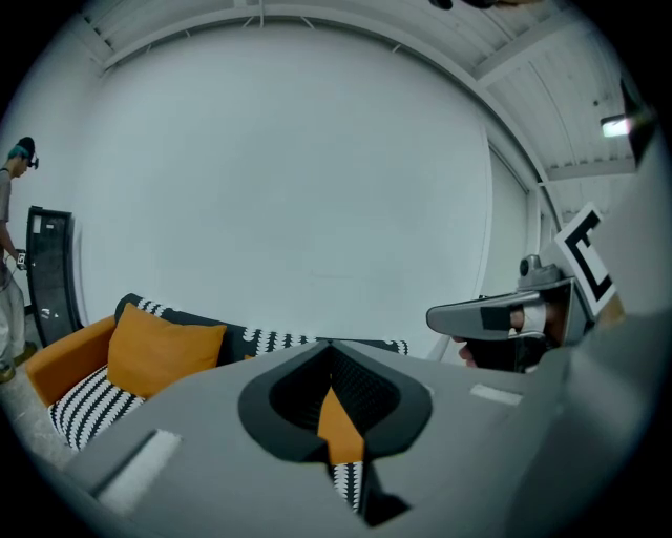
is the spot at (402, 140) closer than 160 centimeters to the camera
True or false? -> True
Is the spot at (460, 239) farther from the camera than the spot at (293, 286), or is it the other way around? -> The spot at (460, 239)
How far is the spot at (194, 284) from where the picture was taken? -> 56.7 centimeters
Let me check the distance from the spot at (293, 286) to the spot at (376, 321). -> 43.3 centimeters
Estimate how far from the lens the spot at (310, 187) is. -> 61.9 centimeters
